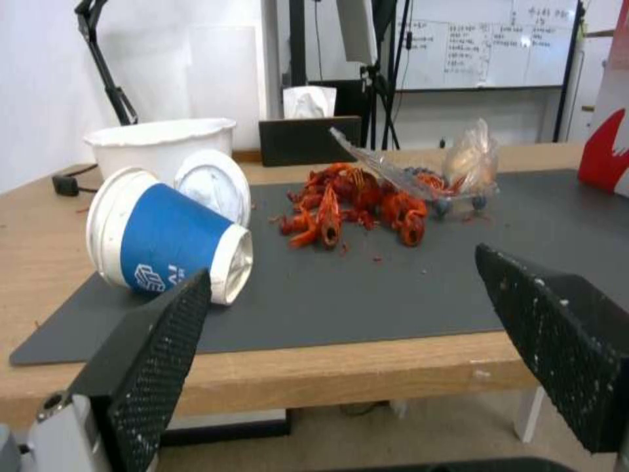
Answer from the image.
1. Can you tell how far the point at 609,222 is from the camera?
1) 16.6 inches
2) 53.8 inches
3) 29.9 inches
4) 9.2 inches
1
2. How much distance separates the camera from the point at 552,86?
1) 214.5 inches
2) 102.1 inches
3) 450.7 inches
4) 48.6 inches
2
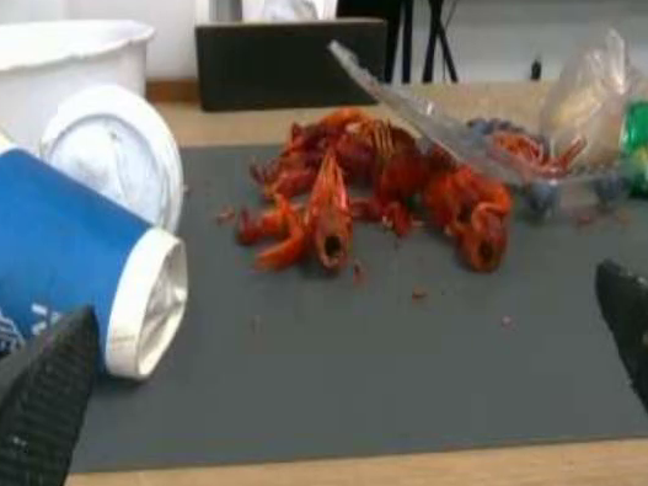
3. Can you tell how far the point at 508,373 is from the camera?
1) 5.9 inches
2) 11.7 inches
2
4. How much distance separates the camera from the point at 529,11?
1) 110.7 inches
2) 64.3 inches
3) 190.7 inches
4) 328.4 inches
1
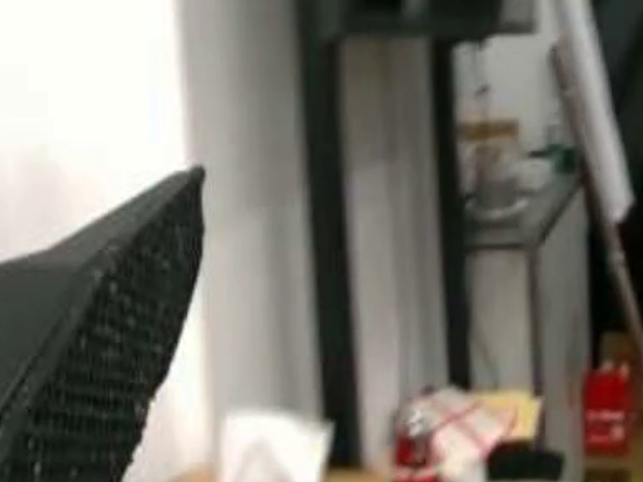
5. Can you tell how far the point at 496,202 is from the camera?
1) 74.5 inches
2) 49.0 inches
1
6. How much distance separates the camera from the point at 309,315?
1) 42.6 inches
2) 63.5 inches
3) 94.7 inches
1
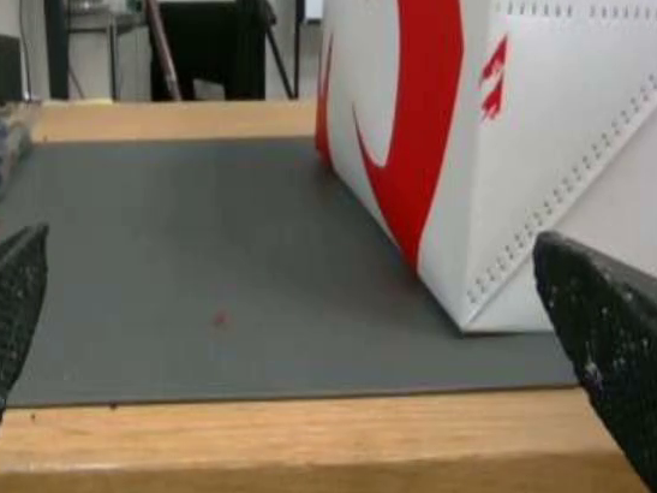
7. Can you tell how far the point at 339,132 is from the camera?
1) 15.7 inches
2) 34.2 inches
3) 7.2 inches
1
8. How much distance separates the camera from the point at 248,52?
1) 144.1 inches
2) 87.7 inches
2
